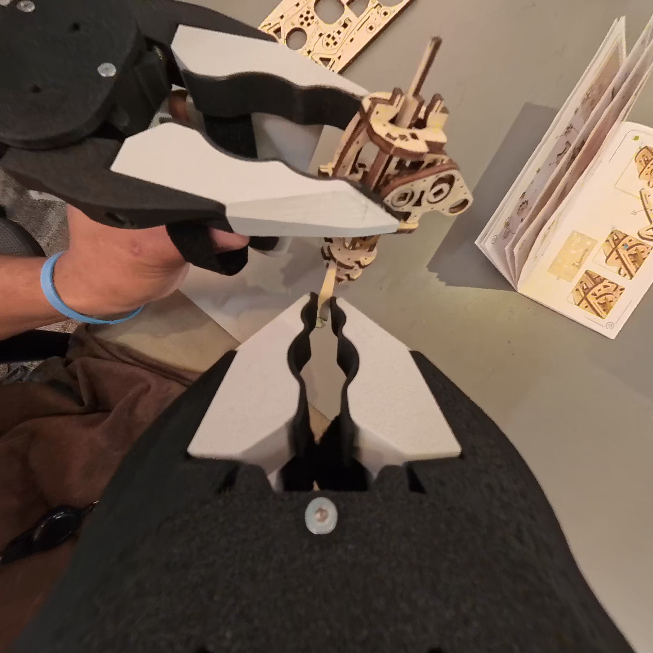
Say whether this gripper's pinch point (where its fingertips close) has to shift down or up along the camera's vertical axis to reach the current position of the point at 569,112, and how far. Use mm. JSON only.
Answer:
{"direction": "up", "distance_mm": 133}

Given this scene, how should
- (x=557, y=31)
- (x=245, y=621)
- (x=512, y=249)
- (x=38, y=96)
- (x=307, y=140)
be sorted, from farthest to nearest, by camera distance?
(x=557, y=31) > (x=512, y=249) > (x=307, y=140) > (x=38, y=96) > (x=245, y=621)

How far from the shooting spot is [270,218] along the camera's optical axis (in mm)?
98

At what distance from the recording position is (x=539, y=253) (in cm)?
24.3

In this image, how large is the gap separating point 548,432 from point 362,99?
0.310 meters

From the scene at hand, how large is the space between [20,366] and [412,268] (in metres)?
0.842

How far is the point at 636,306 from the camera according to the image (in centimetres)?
24.3

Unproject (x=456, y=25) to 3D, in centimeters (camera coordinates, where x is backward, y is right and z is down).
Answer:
(-24.9, 11.9, -27.4)

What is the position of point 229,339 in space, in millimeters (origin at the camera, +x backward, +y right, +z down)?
(-331, -117, 16)

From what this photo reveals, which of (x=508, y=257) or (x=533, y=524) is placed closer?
(x=533, y=524)

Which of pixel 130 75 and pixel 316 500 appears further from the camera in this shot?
pixel 130 75

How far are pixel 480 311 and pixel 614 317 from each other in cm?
11.1

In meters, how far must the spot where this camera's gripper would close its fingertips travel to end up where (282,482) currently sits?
0.212

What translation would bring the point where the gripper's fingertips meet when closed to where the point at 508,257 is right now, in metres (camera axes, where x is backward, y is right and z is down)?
(-0.050, 0.135, -0.035)

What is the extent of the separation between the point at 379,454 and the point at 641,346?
0.320 metres

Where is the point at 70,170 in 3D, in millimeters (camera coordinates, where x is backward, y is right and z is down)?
(-91, -85, -52)

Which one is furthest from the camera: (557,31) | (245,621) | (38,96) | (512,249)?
(557,31)

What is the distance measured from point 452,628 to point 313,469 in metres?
0.265

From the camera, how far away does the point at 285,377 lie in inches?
3.33

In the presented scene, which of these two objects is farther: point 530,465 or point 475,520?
point 530,465

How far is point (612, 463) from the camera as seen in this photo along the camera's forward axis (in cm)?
25.1

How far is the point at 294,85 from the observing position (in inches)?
4.24

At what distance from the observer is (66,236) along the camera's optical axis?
1033 mm

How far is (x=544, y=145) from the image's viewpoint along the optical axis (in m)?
0.190

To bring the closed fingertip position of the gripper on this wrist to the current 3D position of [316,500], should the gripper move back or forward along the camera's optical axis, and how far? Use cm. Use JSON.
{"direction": "back", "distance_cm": 10.0}

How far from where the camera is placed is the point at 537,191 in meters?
0.207

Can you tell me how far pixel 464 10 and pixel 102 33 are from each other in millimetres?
310
